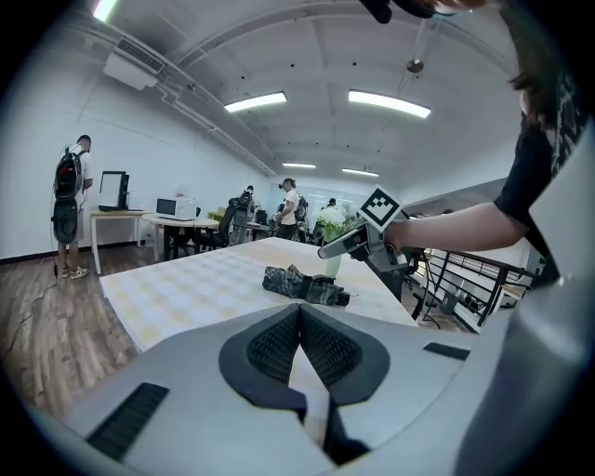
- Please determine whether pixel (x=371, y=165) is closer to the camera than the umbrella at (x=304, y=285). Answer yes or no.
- no
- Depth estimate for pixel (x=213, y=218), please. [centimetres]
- 399.6 centimetres
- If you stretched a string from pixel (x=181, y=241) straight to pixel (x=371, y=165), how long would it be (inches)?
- 270.3 inches
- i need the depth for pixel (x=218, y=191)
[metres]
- 4.101 metres
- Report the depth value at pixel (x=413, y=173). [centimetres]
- 410.9 centimetres
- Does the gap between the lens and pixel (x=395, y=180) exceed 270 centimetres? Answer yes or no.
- yes
